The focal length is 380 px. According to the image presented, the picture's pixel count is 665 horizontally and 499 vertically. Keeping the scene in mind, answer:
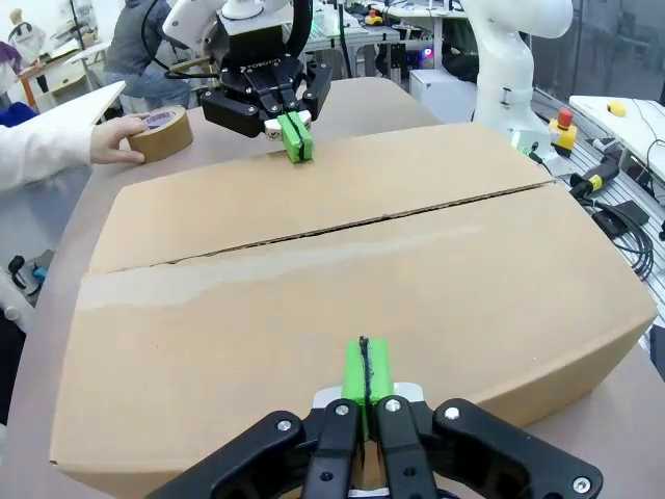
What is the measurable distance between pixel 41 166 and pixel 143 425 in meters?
0.520

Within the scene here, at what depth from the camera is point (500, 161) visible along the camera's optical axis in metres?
0.275

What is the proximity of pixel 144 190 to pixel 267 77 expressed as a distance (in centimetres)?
14.8

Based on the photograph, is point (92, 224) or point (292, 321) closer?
point (292, 321)

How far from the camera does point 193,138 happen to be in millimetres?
595

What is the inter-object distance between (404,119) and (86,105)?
3.239ft

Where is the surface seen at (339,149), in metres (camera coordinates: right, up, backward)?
(0.007, 0.087, -0.302)

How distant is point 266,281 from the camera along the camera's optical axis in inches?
7.96

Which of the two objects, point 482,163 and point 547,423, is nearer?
point 547,423

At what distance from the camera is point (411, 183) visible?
25.9 centimetres

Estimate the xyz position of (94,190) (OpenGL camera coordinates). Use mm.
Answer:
(-373, 101, -507)

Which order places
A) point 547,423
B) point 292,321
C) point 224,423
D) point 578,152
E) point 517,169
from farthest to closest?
point 578,152
point 517,169
point 547,423
point 292,321
point 224,423

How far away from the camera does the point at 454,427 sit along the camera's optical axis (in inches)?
3.56

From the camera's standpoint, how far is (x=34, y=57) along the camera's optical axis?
278.8 cm

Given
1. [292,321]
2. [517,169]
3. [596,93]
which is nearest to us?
[292,321]

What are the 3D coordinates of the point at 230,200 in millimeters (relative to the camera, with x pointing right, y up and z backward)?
(-72, 39, -262)

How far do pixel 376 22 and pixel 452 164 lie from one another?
2077 millimetres

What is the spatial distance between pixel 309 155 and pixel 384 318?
0.546 ft

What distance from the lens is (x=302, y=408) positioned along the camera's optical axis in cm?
13.9

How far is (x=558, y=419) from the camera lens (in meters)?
0.225

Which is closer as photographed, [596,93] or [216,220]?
[216,220]

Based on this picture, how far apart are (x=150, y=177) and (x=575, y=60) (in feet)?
11.456

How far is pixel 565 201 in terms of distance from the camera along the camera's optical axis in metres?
0.230
